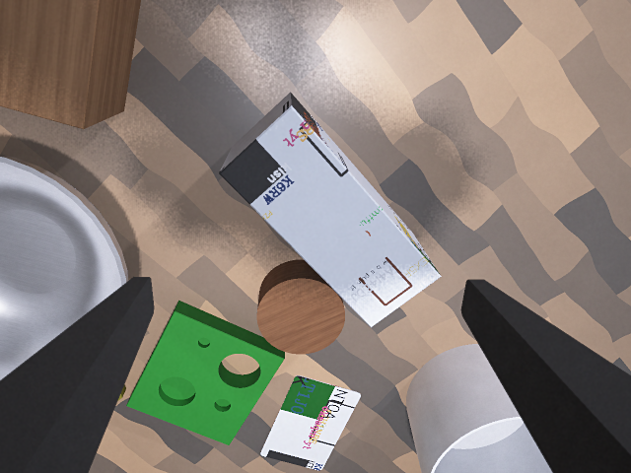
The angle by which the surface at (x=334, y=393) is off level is 0 deg.
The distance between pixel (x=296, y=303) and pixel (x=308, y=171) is 10 centimetres.
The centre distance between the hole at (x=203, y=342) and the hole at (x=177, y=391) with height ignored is 5 centimetres.
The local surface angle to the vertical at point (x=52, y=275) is 90 deg.
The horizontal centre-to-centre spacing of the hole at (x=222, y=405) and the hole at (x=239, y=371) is 3 centimetres.
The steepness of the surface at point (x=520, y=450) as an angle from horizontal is 86 deg.
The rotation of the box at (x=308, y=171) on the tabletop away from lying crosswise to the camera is 49 deg.
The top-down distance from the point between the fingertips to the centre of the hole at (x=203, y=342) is 13 centimetres.
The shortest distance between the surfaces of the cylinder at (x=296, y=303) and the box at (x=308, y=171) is 1 centimetre.
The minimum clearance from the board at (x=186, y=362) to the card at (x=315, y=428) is 2 centimetres.
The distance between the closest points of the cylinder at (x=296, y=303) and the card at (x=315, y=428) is 4 centimetres.
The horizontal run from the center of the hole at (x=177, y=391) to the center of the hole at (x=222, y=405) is 3 centimetres.
